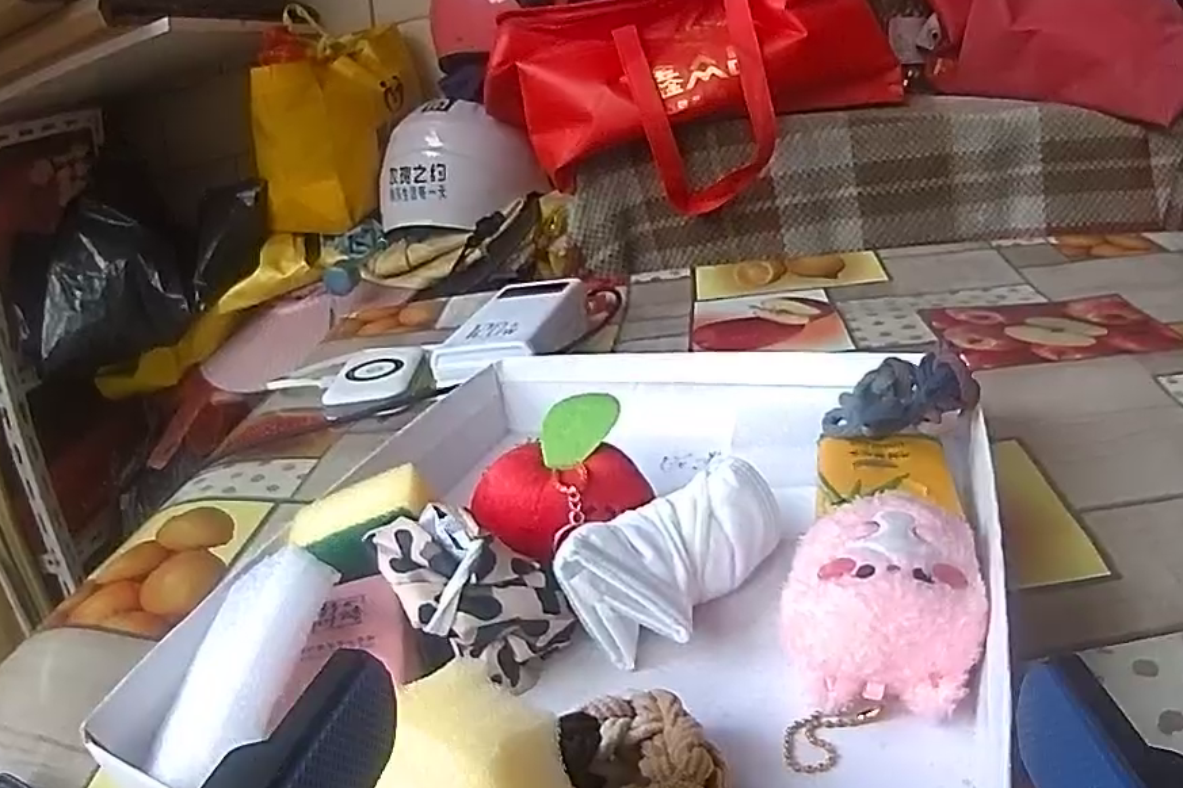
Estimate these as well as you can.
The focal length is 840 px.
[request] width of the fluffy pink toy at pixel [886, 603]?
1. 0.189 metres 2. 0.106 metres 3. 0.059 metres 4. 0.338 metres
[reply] 3
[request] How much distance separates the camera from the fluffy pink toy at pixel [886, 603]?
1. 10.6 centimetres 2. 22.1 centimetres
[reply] 2
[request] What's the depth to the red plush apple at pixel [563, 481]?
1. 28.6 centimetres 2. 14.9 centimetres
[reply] 1
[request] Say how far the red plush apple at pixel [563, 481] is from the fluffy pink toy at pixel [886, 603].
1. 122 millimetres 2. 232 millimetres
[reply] 1
